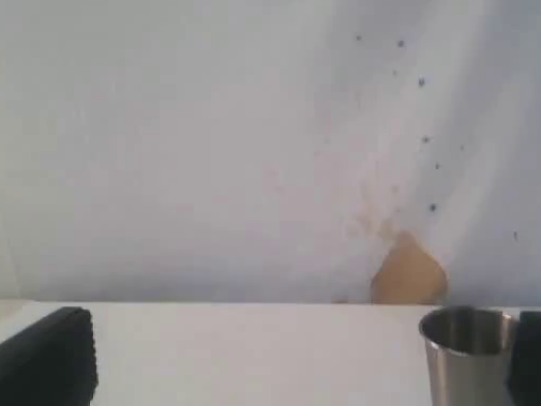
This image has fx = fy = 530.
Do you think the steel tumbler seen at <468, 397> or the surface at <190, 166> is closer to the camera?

the steel tumbler seen at <468, 397>

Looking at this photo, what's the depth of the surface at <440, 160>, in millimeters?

743 mm

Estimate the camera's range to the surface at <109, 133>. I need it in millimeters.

829 mm

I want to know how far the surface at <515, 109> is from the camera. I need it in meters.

0.701 m

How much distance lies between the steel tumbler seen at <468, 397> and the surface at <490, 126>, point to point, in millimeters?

419 mm

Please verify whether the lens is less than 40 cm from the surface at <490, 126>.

no

